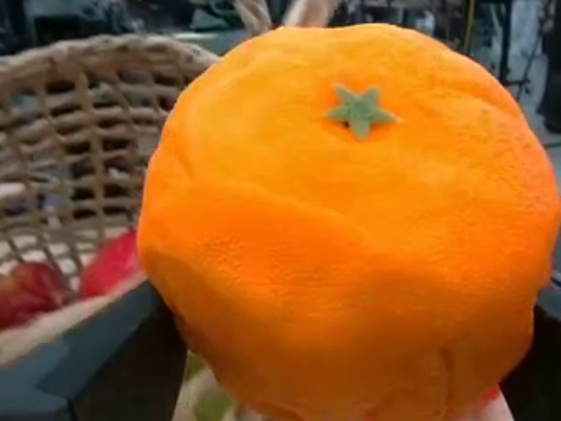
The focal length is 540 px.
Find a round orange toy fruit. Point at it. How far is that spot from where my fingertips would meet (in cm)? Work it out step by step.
Where the fingertips would meet: pixel (343, 285), depth ≈ 10.9 cm
Round orange toy fruit: pixel (353, 223), depth ≈ 7.6 cm
Forward = object depth - fingertip depth = 7.6 - 10.9 = -3.3 cm
Right of the fingertips ≈ -0.2 cm
Down from the fingertips ≈ -1.4 cm
Distance = √(forward² + right² + down²) = √((-3.3)² + (-0.2)² + (-1.4)²) = 3.6 cm
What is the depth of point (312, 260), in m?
0.076
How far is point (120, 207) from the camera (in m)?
0.446
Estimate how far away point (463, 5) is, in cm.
478.8
